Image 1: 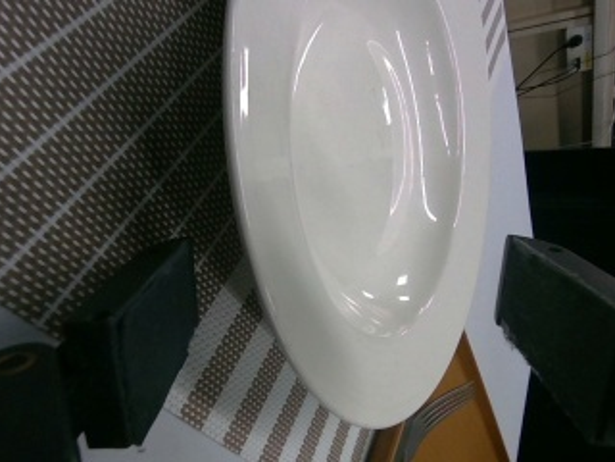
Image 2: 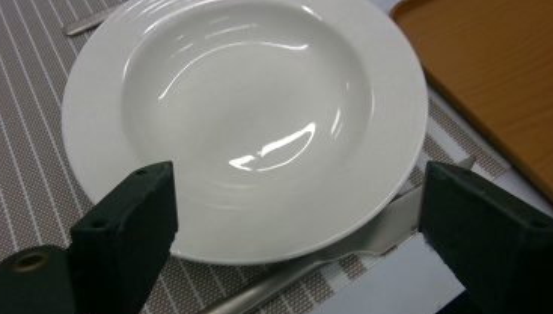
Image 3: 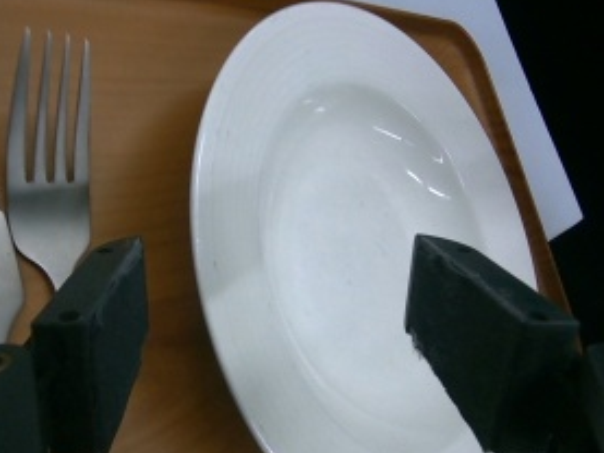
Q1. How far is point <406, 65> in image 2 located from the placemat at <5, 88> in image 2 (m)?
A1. That's roughly 0.285 meters.

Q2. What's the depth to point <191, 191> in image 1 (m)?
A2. Somewhere near 0.119 meters.

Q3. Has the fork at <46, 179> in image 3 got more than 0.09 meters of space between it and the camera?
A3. Yes

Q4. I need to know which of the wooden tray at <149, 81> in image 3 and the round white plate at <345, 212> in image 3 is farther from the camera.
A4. My answer is the round white plate.

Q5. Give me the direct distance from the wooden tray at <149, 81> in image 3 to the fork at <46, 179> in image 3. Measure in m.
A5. About 0.057 meters.

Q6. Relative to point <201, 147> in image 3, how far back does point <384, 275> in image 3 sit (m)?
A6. Around 0.092 meters deeper.

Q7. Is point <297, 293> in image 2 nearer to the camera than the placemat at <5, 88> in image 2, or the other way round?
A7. Point <297, 293> in image 2 is closer to the camera.

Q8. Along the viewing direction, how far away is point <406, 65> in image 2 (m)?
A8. About 0.207 meters.

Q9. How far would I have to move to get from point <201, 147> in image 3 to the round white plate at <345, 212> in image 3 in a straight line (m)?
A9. Close to 0.098 meters.

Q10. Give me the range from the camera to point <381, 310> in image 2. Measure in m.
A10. 0.175 meters from the camera.

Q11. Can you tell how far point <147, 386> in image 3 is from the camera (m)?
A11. Looks like 0.140 meters.

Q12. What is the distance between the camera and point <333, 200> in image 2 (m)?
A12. That's 0.175 meters.

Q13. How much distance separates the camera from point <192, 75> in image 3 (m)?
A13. 0.184 meters, roughly.

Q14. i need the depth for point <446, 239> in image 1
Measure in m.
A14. That's 0.226 meters.

